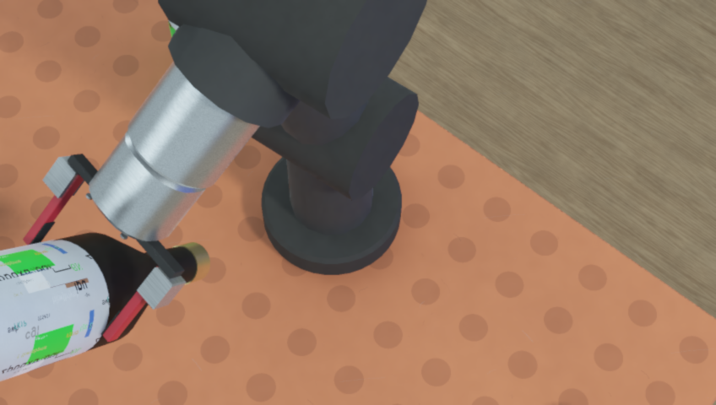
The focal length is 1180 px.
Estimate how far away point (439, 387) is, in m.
1.112
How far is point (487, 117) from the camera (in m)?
2.259
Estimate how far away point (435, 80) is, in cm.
229.6
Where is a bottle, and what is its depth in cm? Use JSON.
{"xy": [73, 295], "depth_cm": 71.9}
